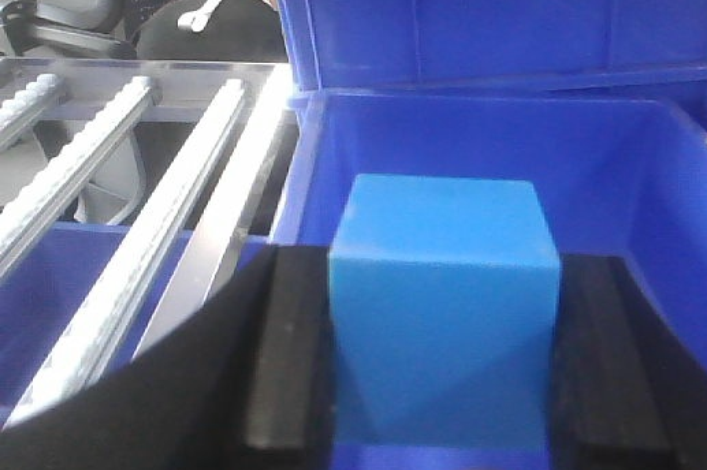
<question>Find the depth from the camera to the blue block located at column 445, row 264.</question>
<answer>It's roughly 10.0 cm from the lens.</answer>
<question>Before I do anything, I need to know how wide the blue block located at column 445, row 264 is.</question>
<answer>About 3.4 cm.</answer>
